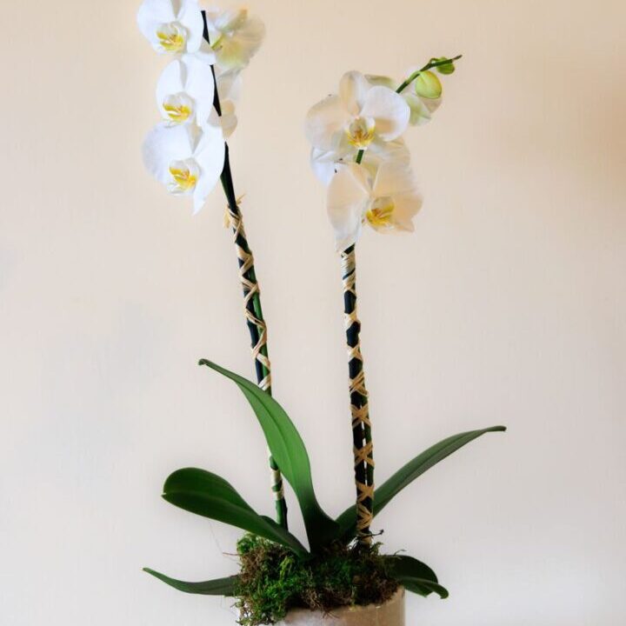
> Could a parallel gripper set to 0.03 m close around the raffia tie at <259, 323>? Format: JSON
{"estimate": true}
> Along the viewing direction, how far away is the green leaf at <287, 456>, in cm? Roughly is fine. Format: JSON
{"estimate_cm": 122}
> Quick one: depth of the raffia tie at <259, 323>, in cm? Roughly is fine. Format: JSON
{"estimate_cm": 126}
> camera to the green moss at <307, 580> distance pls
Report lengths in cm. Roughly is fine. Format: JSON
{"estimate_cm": 121}
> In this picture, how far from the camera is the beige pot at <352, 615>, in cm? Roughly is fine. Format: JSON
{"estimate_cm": 120}
